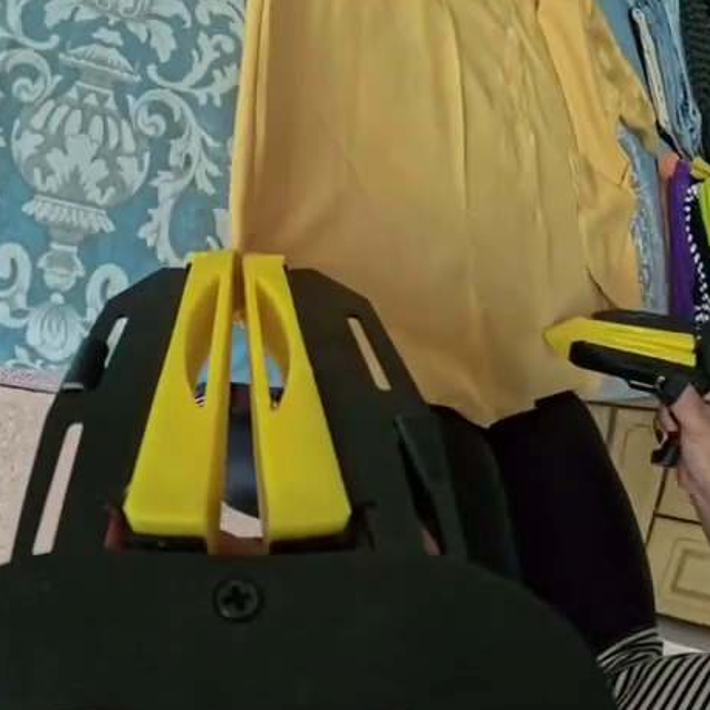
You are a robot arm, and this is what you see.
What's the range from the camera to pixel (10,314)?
16.9 centimetres
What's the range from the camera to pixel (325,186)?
27.8 centimetres
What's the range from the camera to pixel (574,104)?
51.8 centimetres
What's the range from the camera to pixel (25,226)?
16.4 centimetres
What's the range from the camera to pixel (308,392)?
8.6 centimetres
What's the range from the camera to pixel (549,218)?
45.3 centimetres
